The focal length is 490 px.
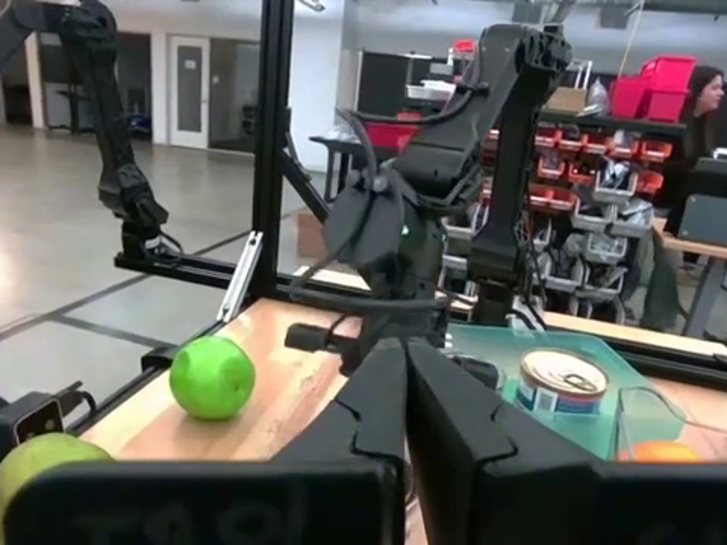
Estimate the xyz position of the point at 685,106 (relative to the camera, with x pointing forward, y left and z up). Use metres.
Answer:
(1.965, -1.273, 0.656)

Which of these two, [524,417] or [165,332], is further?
[165,332]

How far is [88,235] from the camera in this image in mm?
3501

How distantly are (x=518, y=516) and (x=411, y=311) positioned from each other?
0.337 meters

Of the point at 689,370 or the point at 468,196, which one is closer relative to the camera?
the point at 468,196

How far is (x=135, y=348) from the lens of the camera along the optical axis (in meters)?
2.111

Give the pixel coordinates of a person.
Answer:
(700, 114)

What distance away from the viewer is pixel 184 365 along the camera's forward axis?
0.461m

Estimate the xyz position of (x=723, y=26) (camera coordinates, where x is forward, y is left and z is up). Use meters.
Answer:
(3.792, -2.737, 1.874)

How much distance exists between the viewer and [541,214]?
2175mm

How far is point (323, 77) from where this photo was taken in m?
4.630

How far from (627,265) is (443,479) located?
7.597 feet

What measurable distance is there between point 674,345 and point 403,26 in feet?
14.041

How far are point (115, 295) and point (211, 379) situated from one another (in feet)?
8.130

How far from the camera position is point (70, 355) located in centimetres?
201.6

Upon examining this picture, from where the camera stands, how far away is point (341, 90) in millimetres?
4646

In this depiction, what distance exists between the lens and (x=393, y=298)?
40.3 centimetres
